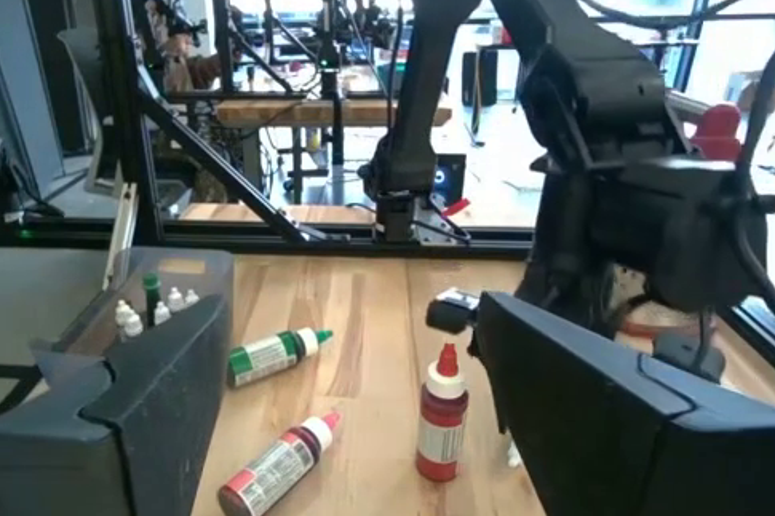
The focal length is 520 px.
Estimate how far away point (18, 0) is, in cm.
315.6
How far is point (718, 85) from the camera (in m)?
3.75
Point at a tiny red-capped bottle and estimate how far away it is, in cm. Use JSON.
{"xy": [445, 393], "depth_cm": 36.7}
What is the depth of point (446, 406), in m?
0.37
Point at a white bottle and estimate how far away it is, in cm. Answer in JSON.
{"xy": [176, 293], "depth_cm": 57.7}
